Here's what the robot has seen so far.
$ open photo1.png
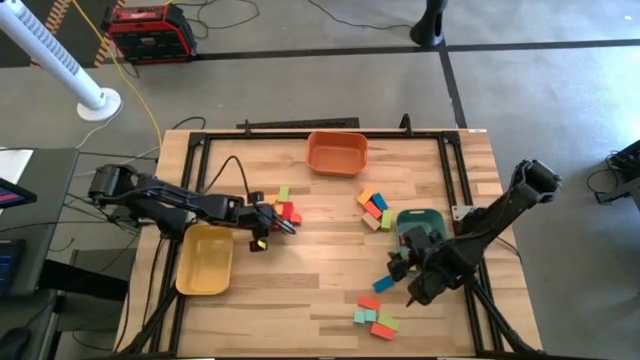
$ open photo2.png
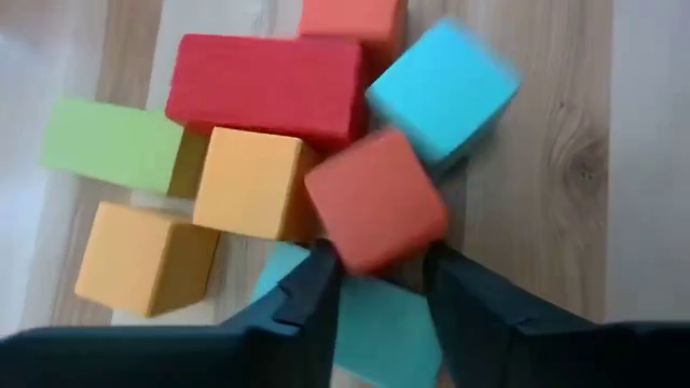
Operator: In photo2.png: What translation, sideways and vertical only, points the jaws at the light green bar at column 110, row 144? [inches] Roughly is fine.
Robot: About 3in to the left and 1in up.
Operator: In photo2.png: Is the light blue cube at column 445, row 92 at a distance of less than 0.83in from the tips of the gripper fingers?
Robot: no
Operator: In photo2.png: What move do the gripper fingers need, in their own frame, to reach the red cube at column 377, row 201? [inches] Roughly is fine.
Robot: Approximately 0in to the left, 1in up and 1in back.
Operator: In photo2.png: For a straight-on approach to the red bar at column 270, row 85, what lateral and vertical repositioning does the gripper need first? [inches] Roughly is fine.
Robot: 1in to the left and 2in up to line up with the red bar at column 270, row 85.
